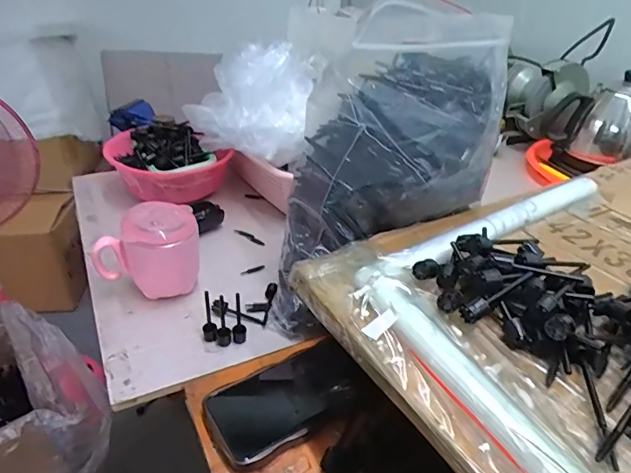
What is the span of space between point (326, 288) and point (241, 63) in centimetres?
40.8

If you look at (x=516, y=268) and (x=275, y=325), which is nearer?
(x=516, y=268)

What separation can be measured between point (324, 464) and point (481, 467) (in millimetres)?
169

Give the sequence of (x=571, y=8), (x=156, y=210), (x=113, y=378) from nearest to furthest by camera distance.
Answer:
1. (x=113, y=378)
2. (x=156, y=210)
3. (x=571, y=8)

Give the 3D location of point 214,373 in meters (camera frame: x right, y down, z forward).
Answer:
(-0.098, 0.134, 0.454)

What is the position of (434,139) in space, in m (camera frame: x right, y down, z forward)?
(0.107, -0.087, 0.417)

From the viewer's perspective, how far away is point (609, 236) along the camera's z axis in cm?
43.6

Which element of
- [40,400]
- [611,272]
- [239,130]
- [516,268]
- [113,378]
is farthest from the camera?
[40,400]

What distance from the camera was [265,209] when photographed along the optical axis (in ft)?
2.383

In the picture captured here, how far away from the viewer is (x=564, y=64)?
871mm

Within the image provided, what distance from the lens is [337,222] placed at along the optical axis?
44.5cm

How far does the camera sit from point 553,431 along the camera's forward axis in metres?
0.252

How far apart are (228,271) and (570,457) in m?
0.441

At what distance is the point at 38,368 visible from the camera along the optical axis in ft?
2.581

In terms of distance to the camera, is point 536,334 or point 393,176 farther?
point 393,176

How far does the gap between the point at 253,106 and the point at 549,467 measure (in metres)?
0.538

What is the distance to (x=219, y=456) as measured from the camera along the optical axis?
383 millimetres

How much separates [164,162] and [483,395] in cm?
55.8

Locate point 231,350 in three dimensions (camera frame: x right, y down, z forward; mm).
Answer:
(-88, 119, 484)

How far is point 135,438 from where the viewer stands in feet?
3.116

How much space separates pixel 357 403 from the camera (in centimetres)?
42.0

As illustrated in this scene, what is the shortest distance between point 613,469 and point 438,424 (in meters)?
0.089
